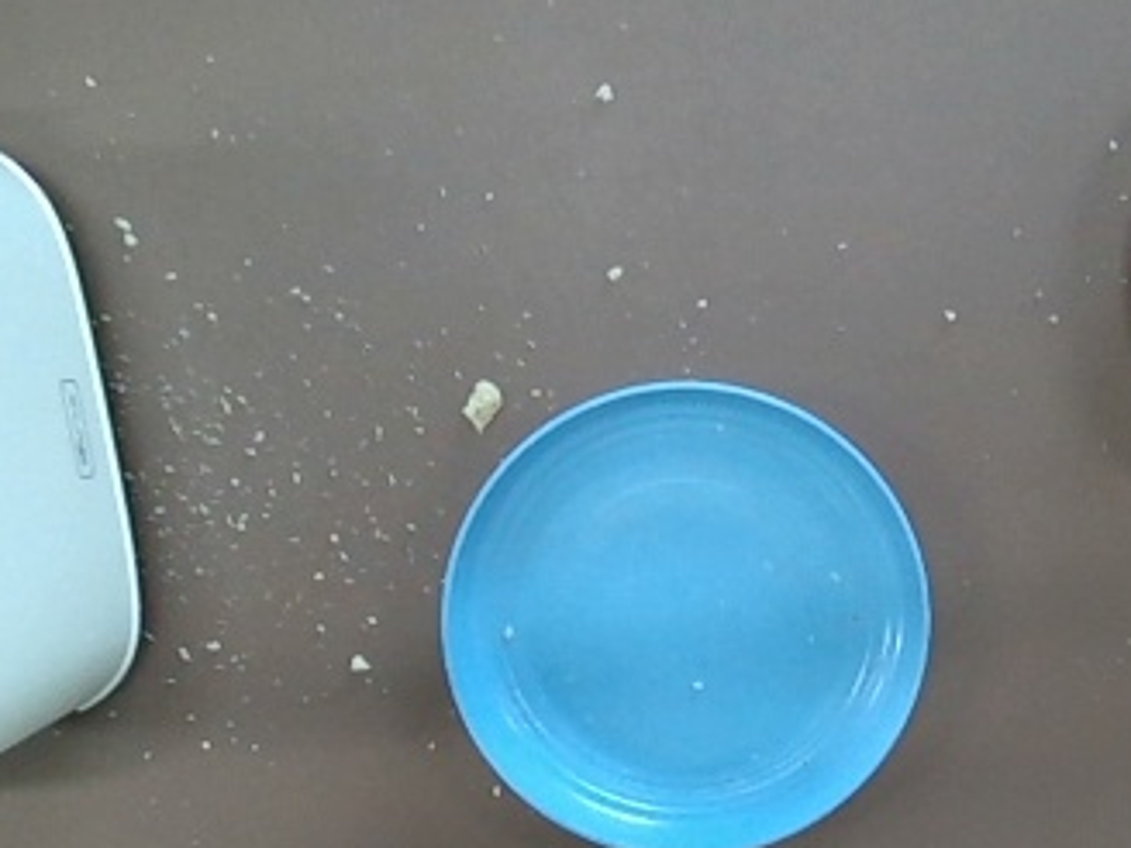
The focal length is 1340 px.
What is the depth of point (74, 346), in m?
0.508
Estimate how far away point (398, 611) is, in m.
0.563
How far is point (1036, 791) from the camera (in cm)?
58.6
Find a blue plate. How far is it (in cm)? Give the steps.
Pixel: (691, 598)
Opposite edges: (443, 620), (929, 620)
Apparent size = 929 - 443 = 486 px
Actual size ≈ 19.8 cm
Distance from the camera = focal length × actual size / apparent size = 1340 × 19.8 / 486 = 54.6 cm
